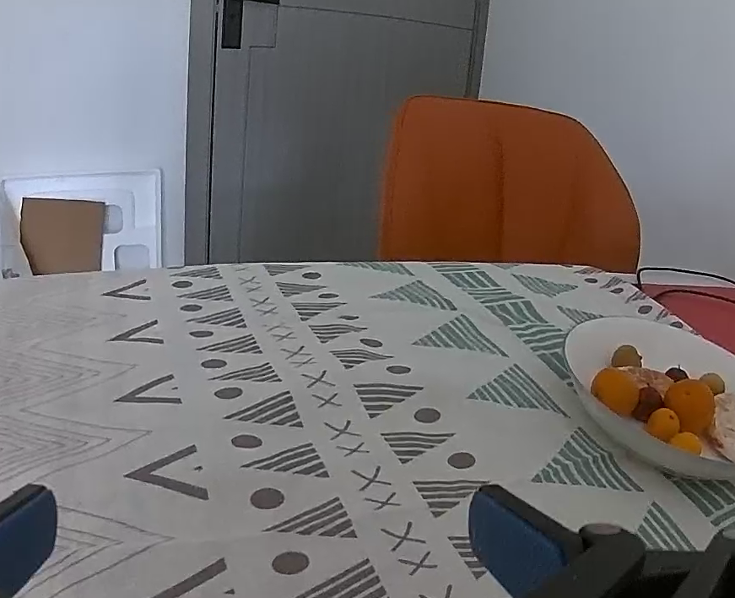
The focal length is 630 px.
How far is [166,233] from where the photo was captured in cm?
175.9

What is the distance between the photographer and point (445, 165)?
90.7cm

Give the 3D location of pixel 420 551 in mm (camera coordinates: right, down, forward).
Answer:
(31, 129, 308)

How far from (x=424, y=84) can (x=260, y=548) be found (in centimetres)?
174.9

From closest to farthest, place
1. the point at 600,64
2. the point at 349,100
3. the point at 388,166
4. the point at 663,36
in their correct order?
the point at 388,166 < the point at 663,36 < the point at 600,64 < the point at 349,100

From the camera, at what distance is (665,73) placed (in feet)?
3.890

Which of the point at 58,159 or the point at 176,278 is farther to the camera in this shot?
the point at 58,159

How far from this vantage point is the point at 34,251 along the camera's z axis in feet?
5.157

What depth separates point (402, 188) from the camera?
2.788 ft

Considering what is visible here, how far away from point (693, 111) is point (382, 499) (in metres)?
1.145

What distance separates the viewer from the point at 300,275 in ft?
1.994

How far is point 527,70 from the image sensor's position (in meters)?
1.659

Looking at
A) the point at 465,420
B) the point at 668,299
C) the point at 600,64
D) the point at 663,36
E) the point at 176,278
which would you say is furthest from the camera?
the point at 600,64

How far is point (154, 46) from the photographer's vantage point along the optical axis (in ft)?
5.050

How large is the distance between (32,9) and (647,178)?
5.176 ft

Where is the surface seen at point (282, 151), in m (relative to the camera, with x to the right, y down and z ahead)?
(-0.239, -0.428, 1.778)

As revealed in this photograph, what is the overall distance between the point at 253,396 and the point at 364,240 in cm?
158.4

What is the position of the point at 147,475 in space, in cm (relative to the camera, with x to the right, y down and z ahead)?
(-12.0, 9.7, 32.0)

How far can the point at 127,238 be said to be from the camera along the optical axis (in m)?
1.694

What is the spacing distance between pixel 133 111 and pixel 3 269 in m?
0.560

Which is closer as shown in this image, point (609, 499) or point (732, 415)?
point (609, 499)

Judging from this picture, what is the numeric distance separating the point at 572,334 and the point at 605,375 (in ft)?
0.180

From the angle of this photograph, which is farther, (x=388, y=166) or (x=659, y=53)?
(x=659, y=53)
